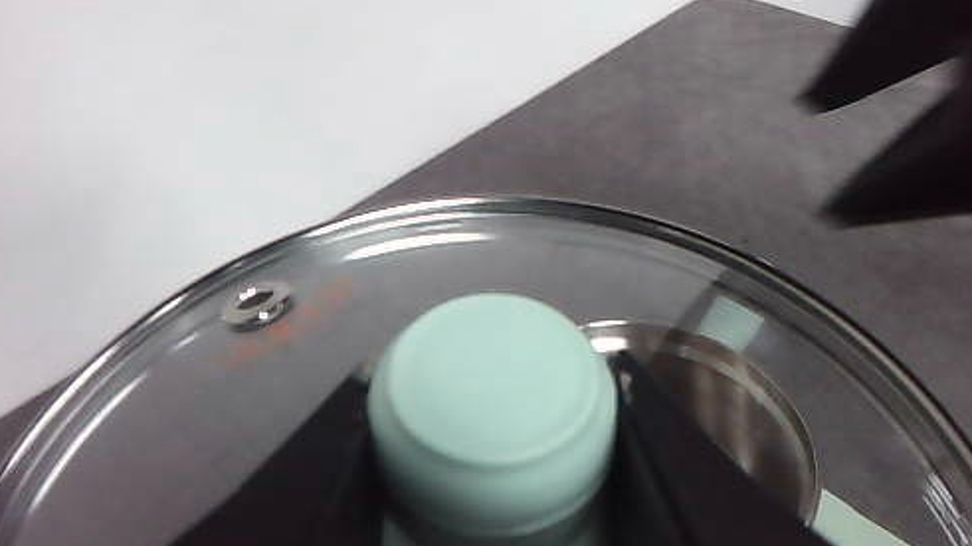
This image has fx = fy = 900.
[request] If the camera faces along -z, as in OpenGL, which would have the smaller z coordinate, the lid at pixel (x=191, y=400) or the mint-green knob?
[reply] the lid
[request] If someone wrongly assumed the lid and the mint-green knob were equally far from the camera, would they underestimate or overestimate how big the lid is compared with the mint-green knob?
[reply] underestimate
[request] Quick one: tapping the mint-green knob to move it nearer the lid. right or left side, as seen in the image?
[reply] right
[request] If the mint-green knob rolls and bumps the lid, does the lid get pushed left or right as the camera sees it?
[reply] left
